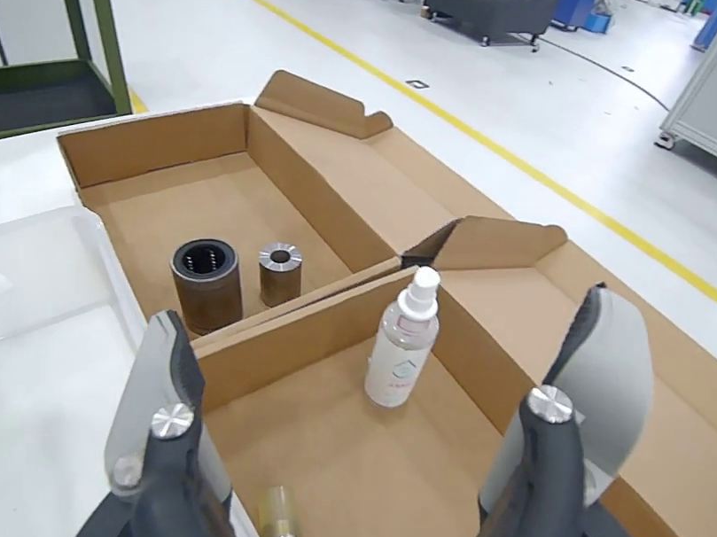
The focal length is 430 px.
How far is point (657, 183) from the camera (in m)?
2.17
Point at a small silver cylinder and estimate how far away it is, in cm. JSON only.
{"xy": [280, 261], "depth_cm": 39.6}
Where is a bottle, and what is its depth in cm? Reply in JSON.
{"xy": [410, 323], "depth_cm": 28.0}
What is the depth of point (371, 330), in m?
0.40
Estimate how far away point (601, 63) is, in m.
3.75
